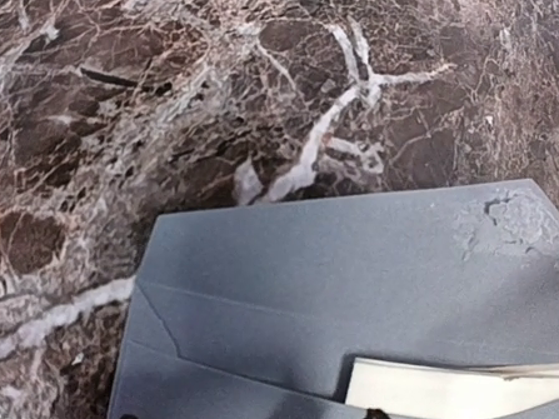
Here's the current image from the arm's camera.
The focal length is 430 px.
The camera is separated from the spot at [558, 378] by 14.6 cm.
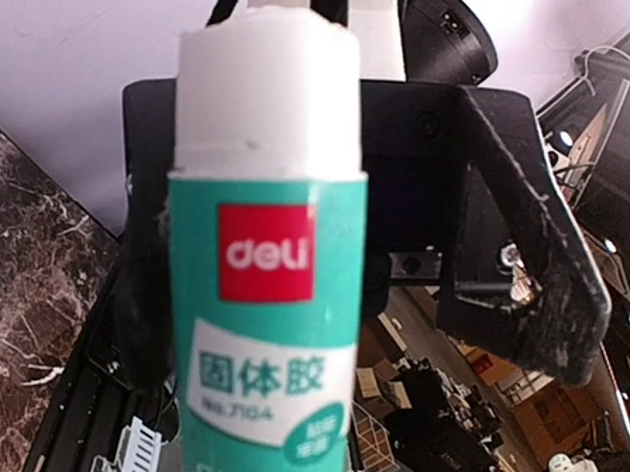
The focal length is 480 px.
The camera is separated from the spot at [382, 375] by 366.4 cm.
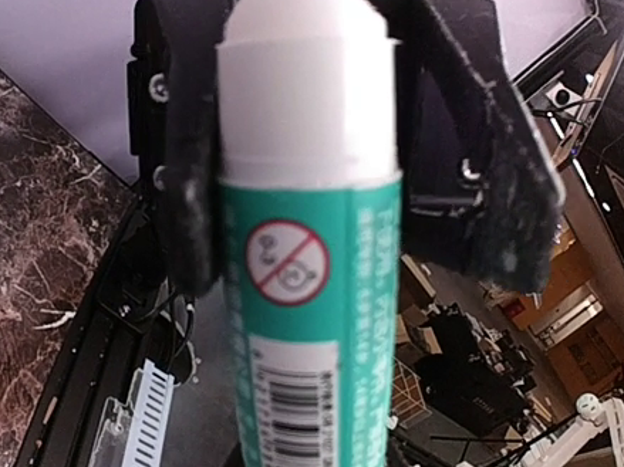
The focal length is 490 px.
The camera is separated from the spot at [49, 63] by 62.4 cm.
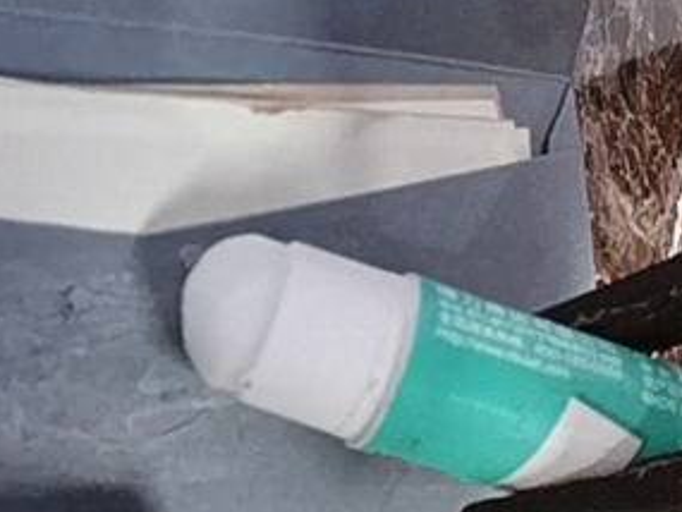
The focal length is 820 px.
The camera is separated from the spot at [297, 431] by 11.7 cm.
